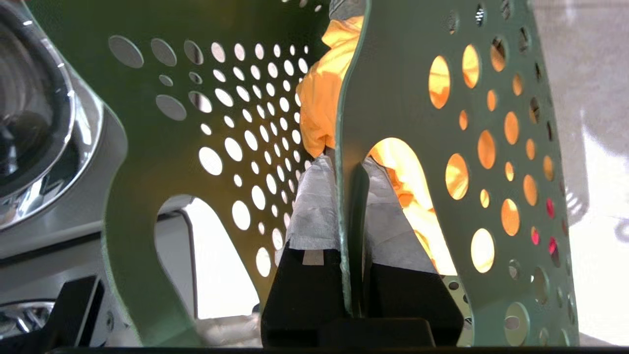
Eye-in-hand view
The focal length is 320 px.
**What's the distance from my viewpoint to point [574, 42], in m? Leave out the unit.**
0.575

**Find the distance between point [584, 275] and the camera. (Unit: m) Leave out the unit.**
0.593

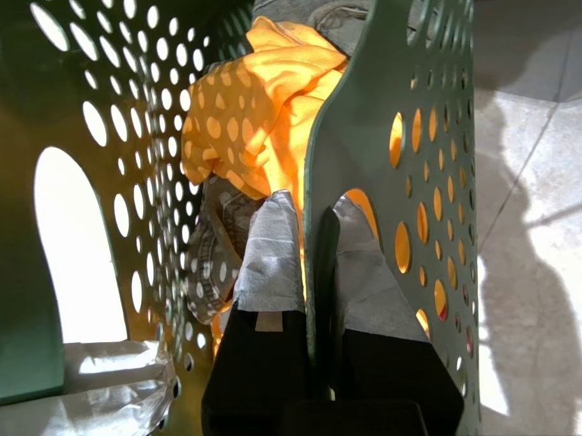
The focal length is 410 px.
**What's the distance from my viewpoint to point [494, 186], in m? Leave out the unit.**
0.728

**Find the distance between point [561, 347] and the camera. (Unit: m) Leave out the unit.**
0.691

